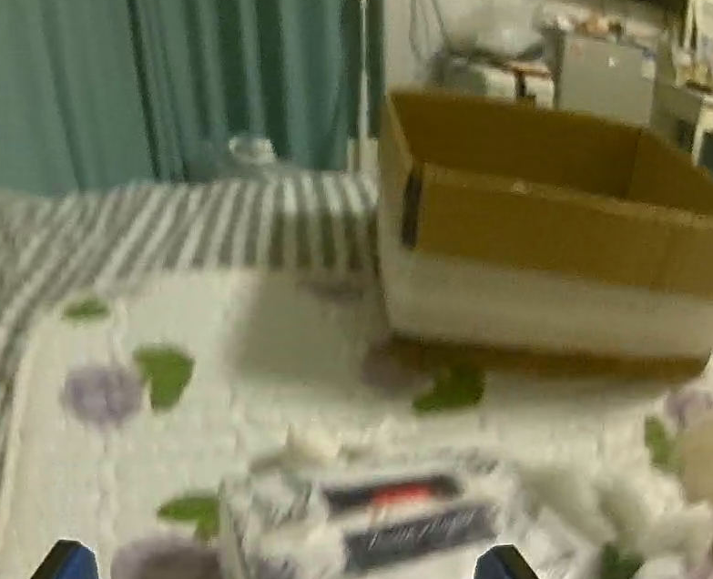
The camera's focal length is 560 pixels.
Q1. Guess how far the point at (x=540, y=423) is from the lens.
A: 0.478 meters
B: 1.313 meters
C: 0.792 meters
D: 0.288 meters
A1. D

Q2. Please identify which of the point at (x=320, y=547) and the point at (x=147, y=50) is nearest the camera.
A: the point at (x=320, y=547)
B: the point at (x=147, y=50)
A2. A

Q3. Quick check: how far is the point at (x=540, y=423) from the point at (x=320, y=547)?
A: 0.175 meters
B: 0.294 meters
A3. A

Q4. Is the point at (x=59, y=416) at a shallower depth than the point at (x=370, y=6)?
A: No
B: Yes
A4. B

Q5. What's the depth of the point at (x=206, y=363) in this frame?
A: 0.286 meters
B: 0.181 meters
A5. A

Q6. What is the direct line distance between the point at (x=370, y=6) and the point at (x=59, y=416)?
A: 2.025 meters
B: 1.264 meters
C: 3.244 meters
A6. A

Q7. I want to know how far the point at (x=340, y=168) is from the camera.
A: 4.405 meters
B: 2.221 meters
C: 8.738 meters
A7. B

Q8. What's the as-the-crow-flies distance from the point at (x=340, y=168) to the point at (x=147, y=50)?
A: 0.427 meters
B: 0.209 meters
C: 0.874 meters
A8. C

